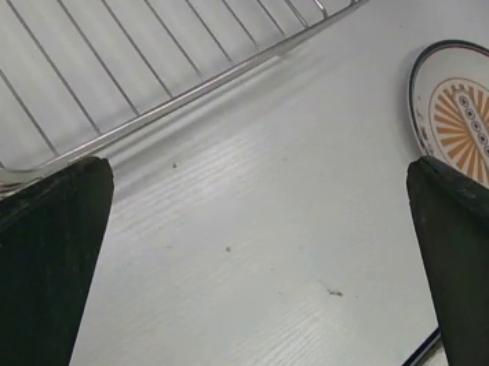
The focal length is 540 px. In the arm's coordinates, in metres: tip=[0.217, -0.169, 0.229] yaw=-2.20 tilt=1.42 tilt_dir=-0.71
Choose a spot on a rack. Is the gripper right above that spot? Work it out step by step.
Rack: pixel (54, 18)
Going straight down, the gripper lands at: (111, 294)
Error right in the image ≈ -0.068 m
Error up in the image ≈ 0.185 m
Image right, in the arm's axes = (cos(yaw), sin(yaw)) = (cos(-2.20), sin(-2.20)) = (-0.589, -0.808)
Image up, in the arm's axes = (-sin(yaw), cos(yaw)) = (0.808, -0.589)
Move = error right × image right + error up × image up = -0.068 × (-0.589, -0.808) + 0.185 × (0.808, -0.589) = (0.190, -0.054) m
Goal = tip + move = (0.217, -0.169) + (0.190, -0.054) = (0.407, -0.223) m
Distance to move = √(0.190² + (-0.054)²) = 0.198 m
Lined up (within 0.02 m)? 0.198 ≥ 0.02, so no
